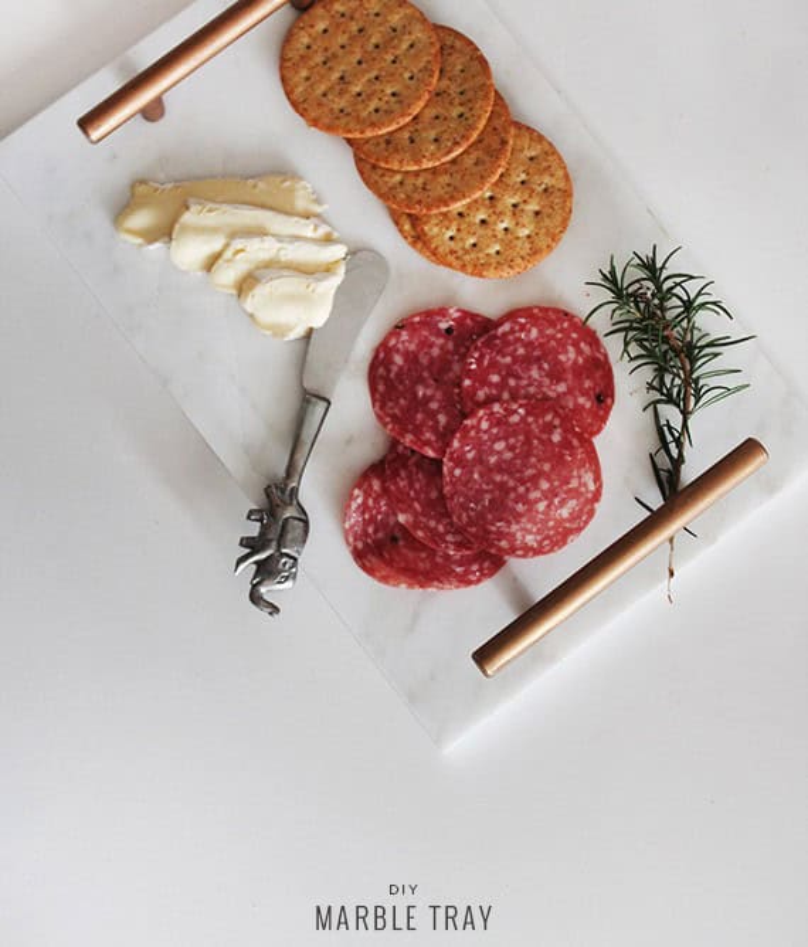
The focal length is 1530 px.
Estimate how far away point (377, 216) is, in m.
0.578
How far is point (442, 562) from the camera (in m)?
0.571
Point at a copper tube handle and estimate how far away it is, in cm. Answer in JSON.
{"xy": [620, 557], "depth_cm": 52.1}
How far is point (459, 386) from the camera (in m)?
0.566
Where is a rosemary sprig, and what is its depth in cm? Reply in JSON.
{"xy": [669, 355], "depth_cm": 56.2}
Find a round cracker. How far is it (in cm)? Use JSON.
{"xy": [506, 214], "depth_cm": 56.8}
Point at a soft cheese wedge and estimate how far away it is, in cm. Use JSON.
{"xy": [221, 190], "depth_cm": 57.3}
